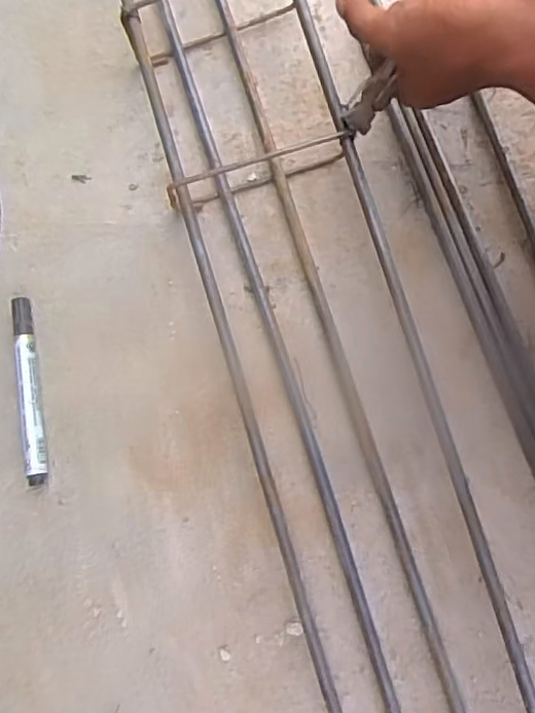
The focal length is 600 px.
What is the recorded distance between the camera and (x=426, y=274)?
48.2 cm

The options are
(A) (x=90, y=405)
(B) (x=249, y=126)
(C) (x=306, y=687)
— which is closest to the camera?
(C) (x=306, y=687)

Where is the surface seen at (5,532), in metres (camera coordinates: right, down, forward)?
(-0.194, 0.131, 0.451)

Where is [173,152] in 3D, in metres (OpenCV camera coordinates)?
(-0.070, -0.152, 0.451)

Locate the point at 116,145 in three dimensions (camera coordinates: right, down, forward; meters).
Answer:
(-0.126, -0.177, 0.510)

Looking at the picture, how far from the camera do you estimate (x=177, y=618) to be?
0.43m

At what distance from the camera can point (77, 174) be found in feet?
1.66

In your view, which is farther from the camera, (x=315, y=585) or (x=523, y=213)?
(x=523, y=213)

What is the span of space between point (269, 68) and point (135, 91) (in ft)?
0.38

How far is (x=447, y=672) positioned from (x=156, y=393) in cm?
29.1

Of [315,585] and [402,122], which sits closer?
[315,585]

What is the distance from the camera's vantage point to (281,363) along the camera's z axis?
0.46 m

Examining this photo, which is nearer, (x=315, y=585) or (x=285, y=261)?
(x=315, y=585)

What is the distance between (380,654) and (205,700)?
0.13 m

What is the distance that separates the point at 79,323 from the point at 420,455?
284mm

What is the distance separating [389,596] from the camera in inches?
16.98

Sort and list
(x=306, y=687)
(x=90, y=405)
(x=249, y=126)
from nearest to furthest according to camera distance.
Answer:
(x=306, y=687)
(x=90, y=405)
(x=249, y=126)

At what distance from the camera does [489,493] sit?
44.4 centimetres

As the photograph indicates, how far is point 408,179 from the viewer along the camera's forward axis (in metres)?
0.49

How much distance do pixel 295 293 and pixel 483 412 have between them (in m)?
0.17

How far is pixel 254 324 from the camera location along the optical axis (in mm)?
479

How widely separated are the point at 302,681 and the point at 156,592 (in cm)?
12.2

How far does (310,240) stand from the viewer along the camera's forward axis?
1.598 ft
